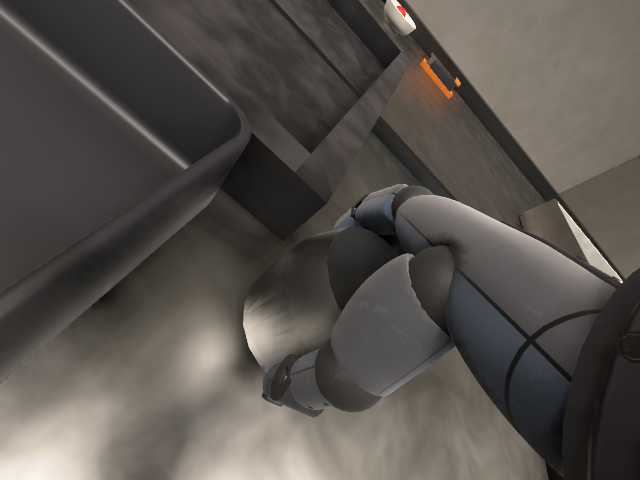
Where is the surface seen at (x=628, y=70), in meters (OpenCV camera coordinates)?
(5.325, -2.926, 4.853)

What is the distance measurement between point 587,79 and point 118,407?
24.976ft

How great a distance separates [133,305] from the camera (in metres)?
0.13

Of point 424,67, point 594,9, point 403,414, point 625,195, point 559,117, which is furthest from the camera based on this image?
point 559,117

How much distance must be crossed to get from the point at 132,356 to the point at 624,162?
27.828 feet

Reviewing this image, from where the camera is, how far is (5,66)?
0.437ft

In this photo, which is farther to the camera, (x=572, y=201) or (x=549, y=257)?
(x=572, y=201)

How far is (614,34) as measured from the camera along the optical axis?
465.2 cm

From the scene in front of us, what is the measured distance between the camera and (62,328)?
0.335ft

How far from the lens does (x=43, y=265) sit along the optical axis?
6.8 centimetres

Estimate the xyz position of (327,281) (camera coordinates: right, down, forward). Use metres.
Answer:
(0.003, 0.015, 0.105)

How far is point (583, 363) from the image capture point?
39 millimetres

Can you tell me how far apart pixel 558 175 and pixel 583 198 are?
70.5cm

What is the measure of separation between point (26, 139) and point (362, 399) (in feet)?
0.57

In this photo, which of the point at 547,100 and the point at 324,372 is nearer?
the point at 324,372

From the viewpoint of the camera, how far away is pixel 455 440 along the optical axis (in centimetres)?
21.2

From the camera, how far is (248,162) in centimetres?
16.2

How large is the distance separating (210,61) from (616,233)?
6.97 meters

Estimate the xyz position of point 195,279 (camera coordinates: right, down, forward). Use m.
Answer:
(-0.066, 0.021, 0.148)

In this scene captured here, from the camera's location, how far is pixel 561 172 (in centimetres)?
614.6

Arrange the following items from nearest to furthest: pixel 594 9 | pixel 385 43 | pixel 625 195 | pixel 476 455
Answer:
pixel 476 455
pixel 385 43
pixel 594 9
pixel 625 195

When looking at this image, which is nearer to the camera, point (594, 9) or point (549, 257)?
point (549, 257)

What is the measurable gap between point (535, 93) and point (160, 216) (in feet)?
24.29
